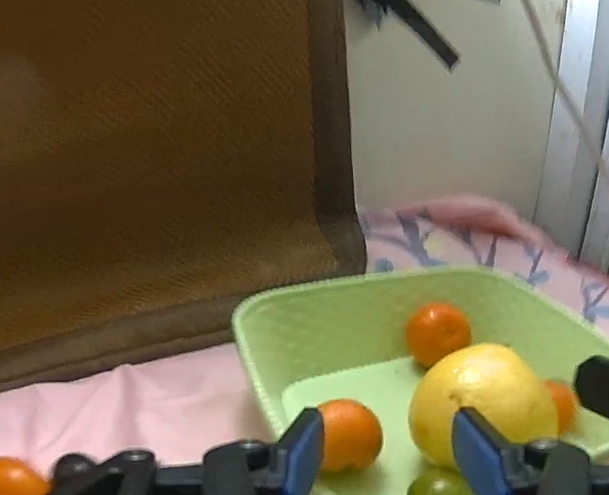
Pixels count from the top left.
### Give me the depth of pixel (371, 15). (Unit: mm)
The camera is 412 millimeters from pixel (371, 15).

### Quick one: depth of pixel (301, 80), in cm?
Maybe 39.3 centimeters.

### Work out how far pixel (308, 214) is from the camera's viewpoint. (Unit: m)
Around 0.438 meters.

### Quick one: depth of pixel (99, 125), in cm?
Maybe 34.3 centimeters.

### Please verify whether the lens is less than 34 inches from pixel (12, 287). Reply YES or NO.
YES

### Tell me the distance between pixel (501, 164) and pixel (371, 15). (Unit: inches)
Straight line: 9.2 inches.

